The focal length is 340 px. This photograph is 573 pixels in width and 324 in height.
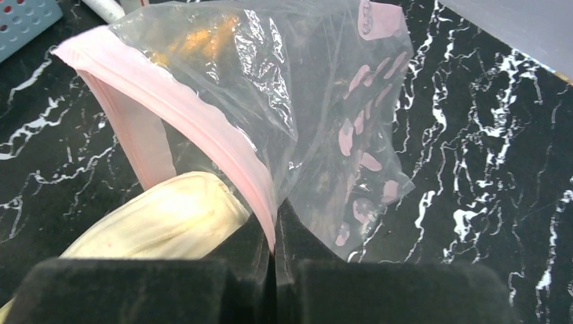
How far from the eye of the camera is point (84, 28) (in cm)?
38.9

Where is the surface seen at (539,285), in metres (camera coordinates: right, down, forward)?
(0.312, 0.152, 0.425)

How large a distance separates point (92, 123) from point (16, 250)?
14.4cm

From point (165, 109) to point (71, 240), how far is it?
332 mm

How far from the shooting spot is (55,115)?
1.176 ft

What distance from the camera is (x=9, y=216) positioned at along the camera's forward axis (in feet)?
1.072

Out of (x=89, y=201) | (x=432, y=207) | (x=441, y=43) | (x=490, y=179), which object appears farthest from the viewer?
(x=441, y=43)

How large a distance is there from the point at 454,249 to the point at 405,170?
0.110 metres

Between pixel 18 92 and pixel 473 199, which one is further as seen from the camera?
pixel 473 199

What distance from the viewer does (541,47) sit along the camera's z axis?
50.9cm

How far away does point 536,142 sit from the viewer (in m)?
0.480

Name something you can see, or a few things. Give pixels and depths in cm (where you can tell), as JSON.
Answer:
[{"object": "clear zip-top bag", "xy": [297, 91]}, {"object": "mouth open", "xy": [274, 237], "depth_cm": 9.7}]

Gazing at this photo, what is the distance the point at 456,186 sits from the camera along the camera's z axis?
436 mm

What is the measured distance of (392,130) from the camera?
437mm

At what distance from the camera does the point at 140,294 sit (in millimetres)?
31

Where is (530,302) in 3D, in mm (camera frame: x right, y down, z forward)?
(295, 170, 417)

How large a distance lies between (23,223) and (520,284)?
561 mm
